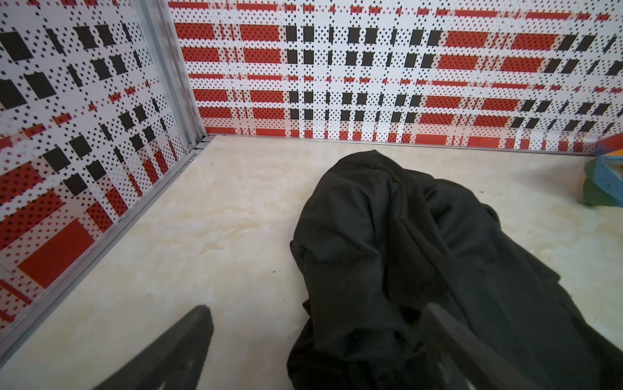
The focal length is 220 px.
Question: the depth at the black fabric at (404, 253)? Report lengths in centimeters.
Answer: roughly 14.8 cm

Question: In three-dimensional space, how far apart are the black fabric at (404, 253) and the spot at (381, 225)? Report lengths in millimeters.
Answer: roughly 34 mm

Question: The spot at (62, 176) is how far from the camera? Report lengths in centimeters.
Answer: roughly 26.3 cm

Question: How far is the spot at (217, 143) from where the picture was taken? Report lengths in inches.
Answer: roughly 16.9 in

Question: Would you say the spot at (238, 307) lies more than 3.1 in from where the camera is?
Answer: yes

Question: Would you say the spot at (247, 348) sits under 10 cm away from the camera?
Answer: no

